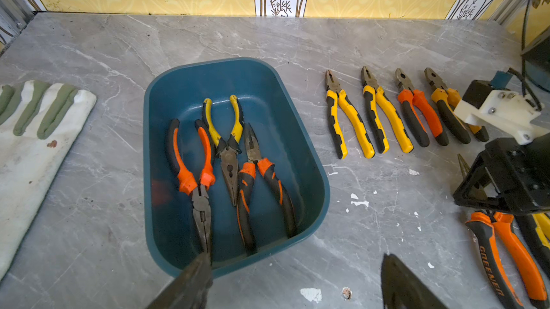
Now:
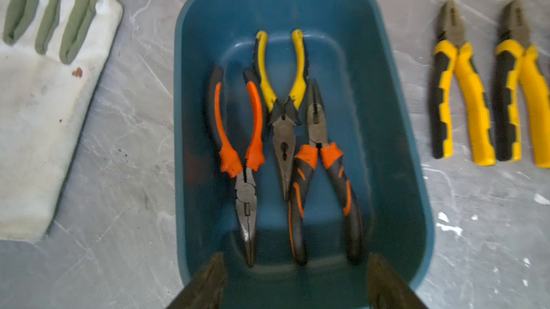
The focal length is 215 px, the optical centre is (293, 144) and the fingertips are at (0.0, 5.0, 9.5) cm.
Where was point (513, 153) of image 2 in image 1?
[384, 145]
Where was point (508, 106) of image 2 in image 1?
[374, 119]
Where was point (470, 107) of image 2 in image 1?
[354, 124]
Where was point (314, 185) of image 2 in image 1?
[255, 189]
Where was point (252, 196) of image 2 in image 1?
[206, 205]
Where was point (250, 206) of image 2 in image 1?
[205, 214]
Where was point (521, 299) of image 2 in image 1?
[420, 241]
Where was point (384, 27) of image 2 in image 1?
[283, 85]
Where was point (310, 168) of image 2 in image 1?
[251, 177]
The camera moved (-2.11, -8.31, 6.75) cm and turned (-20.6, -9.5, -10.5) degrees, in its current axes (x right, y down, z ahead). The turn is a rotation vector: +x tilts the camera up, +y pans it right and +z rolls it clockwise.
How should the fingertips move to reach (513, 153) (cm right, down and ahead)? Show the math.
Match in image 1: (384, 145)
Lens distortion: small
With the camera's turn undone = (384, 145) rotated by (20.6, 9.5, 10.5) degrees = (442, 84)
Disparity in x = 442 - 513 = -71 px
Pixels from centre = 442 - 293 = 149 px
Depth = (focal length · move right - pixels from centre · move ahead) / disparity = (215 · (-2.11) - 149 · 6.75) / (-71) = (-453.65 - 1005.75) / (-71) = -1459.4 / (-71) = 20.6 cm
Right of the camera = (x - centre x) · depth / focal length = (513 - 293) · 20.6 / 215 = 21.1 cm
Down from the camera = (y - centre y) · depth / focal length = (153 - 144) · 20.6 / 215 = 0.9 cm
From the fingertips = (right, down, depth) - fingertips = (21.1, 0.9, 20.6) - (0.0, 5.0, 9.5) = (21.1, -4.1, 11.1) cm
If I closed now, would that point be between the fingertips? no
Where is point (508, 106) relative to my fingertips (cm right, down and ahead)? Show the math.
Match in image 1: (374, 119)
Lens distortion: small
With the camera's turn undone = (374, 119) rotated by (20.6, 9.5, 10.5) degrees = (442, 50)
Disparity in x = 442 - 508 = -66 px
Pixels from centre = 442 - 293 = 149 px
Depth = (focal length · move right - pixels from centre · move ahead) / disparity = (215 · (-2.11) - 149 · 6.75) / (-66) = (-453.65 - 1005.75) / (-66) = -1459.4 / (-66) = 22.1 cm
Right of the camera ≈ 22.2 cm
Down from the camera ≈ -3.7 cm
From the fingertips = (right, down, depth) - fingertips = (22.2, -3.7, 22.1) - (0.0, 5.0, 9.5) = (22.2, -8.7, 12.6) cm
If I closed now, would that point be between the fingertips? no
